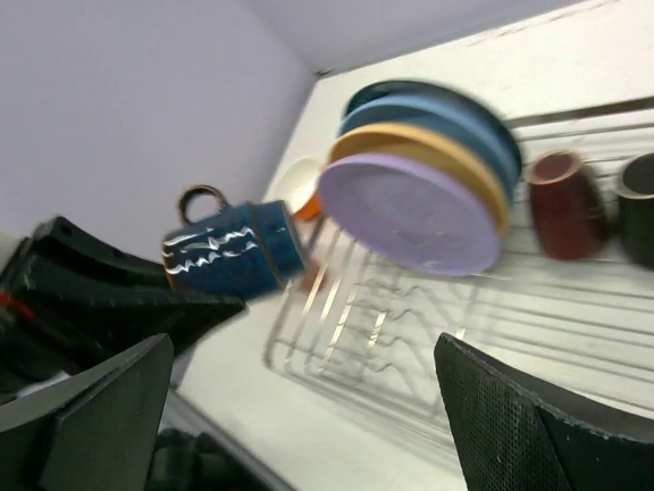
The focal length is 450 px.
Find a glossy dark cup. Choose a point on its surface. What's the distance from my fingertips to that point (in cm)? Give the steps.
Where the fingertips would meet: at (299, 333), depth ≈ 14.9 cm
Glossy dark cup: at (637, 190), depth ≈ 31.8 cm
Ahead = object depth − fingertip depth = 31.8 − 14.9 = 16.9 cm
Right of the fingertips ≈ 24.2 cm
Down from the fingertips ≈ -8.2 cm
Total distance = √(ahead² + right² + down²) = √(16.9² + 24.2² + (-8.2)²) = 30.6 cm
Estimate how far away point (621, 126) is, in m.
0.45
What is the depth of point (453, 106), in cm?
38.1
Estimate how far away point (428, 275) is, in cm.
54.7
